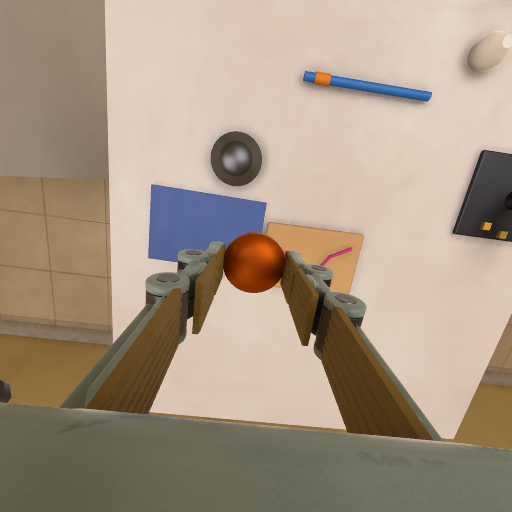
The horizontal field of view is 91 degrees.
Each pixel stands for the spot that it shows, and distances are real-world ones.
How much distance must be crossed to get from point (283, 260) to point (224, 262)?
1.98 inches

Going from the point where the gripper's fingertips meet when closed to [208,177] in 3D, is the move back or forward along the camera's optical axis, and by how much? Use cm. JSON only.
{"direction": "forward", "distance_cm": 18.4}

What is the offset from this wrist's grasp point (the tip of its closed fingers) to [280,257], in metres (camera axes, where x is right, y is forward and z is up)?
(0.022, 0.011, 0.012)

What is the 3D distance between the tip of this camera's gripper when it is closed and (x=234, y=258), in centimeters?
2.1

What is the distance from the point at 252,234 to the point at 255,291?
0.166ft

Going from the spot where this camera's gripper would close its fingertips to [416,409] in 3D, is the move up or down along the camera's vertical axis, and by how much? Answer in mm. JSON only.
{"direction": "down", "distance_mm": 27}

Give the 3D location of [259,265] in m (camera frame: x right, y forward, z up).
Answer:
(0.003, 0.207, -0.008)

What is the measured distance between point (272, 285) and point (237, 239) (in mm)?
51

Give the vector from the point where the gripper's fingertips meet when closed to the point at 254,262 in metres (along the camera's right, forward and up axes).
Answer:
(0.000, 0.007, 0.008)

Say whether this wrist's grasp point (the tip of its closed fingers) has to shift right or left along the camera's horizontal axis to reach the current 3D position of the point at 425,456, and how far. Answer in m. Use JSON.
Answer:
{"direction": "right", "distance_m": 0.021}

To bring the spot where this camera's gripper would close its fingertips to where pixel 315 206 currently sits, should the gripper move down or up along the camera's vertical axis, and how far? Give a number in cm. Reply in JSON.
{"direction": "up", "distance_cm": 9.3}

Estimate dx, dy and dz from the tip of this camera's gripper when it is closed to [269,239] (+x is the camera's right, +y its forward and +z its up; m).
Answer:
(0.013, 0.009, 0.028)

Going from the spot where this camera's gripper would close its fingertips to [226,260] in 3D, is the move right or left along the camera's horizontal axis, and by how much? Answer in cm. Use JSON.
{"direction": "left", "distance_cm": 2.3}

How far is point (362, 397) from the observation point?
0.274 feet

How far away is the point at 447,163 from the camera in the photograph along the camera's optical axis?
38.4 cm

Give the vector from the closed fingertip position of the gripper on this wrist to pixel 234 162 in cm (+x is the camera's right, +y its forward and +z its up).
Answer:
(-3.0, 16.7, 15.1)

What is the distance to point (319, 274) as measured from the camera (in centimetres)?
16.7

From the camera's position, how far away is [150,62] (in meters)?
0.341

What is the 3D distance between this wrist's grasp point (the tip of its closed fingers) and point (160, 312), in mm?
110

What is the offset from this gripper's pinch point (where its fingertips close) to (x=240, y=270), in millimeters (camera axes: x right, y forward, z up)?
(-11, 9, 2)
